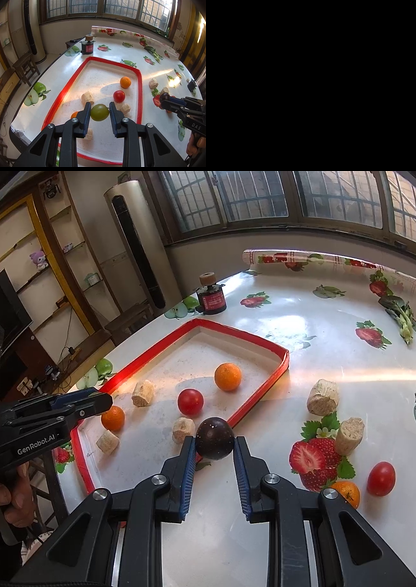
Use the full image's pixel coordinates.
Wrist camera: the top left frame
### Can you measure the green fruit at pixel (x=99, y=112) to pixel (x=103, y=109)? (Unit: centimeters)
approximately 0.8 centimeters

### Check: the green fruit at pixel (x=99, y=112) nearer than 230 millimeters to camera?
yes

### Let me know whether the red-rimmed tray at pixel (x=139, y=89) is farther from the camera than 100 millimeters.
yes

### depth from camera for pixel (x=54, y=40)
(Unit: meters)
approximately 1.404 meters

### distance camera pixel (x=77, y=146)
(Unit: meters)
approximately 0.134 meters

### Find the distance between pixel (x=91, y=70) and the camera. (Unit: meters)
approximately 0.292 meters

